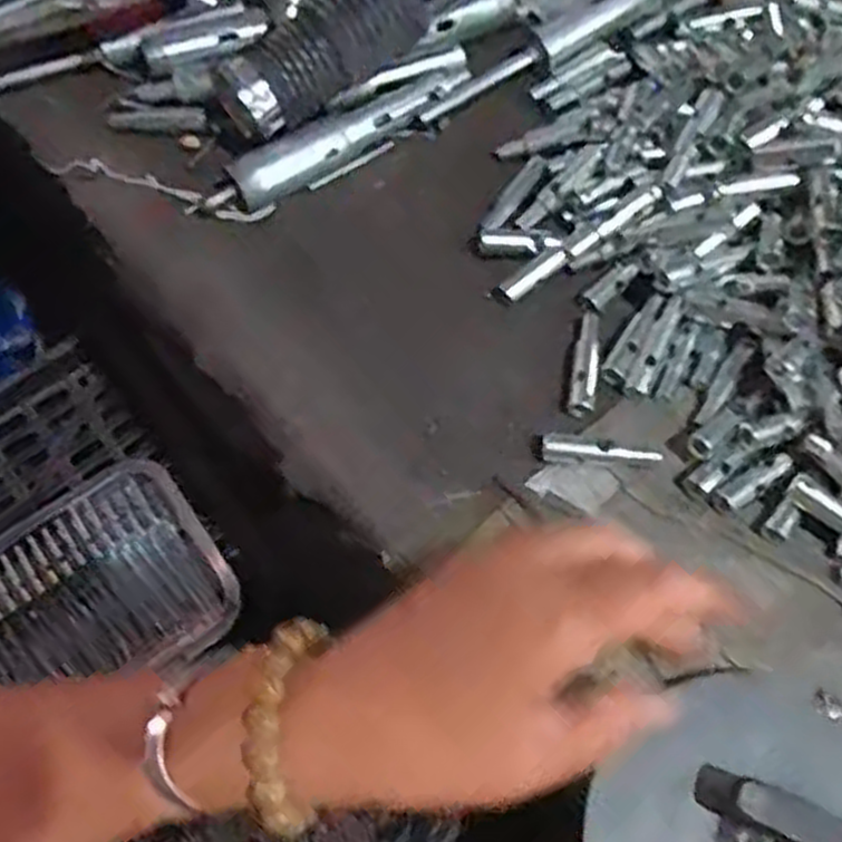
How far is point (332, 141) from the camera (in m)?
0.436
